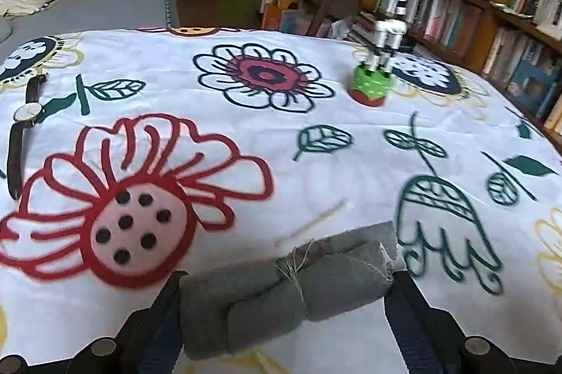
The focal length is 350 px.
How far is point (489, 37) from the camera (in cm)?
101.6
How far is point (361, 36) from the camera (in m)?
1.626
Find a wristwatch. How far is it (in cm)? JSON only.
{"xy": [15, 156], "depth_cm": 20.3}
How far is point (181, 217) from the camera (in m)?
0.214
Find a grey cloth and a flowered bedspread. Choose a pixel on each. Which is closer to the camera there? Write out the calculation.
Grey cloth: pixel (232, 309), depth: about 10.7 cm
Flowered bedspread: pixel (190, 148), depth: about 26.1 cm
Depths: 10.7 < 26.1
Closer to the camera: grey cloth
